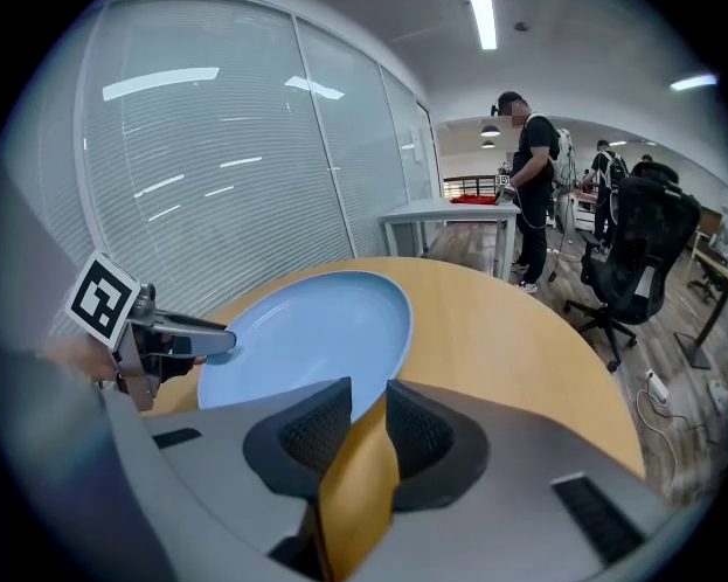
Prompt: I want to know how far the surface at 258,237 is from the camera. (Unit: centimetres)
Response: 70

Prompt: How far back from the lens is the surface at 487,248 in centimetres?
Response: 233

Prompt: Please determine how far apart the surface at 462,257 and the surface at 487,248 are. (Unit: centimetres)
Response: 57

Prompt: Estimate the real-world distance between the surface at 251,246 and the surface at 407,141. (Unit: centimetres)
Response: 221

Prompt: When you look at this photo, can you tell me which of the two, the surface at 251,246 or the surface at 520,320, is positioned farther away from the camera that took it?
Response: surface at 251,246

